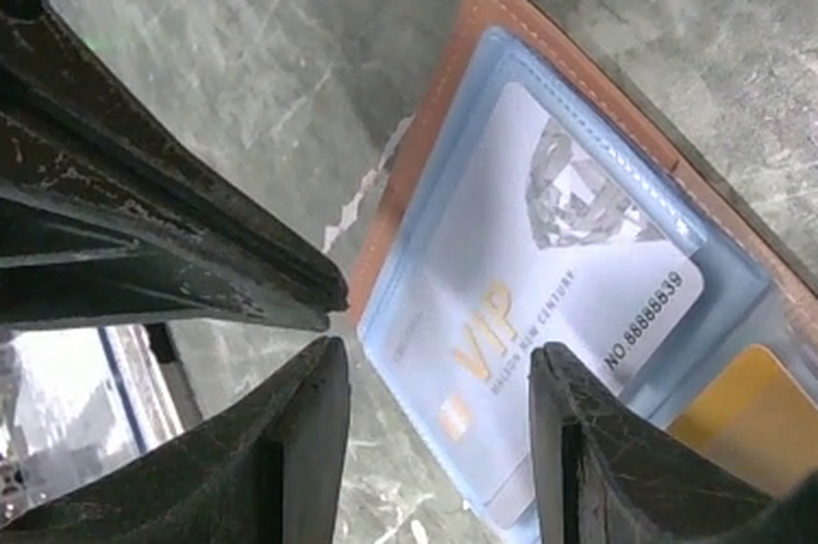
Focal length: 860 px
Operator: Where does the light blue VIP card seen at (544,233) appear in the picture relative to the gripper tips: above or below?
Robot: In the picture, the light blue VIP card seen at (544,233) is above the gripper tips.
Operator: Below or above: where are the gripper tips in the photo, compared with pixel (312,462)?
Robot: The gripper tips appear above pixel (312,462) in the photo.
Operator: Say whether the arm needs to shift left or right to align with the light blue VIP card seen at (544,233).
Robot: The light blue VIP card seen at (544,233)? right.
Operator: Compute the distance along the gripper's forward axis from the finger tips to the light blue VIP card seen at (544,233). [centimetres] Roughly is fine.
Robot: Approximately 3 cm.
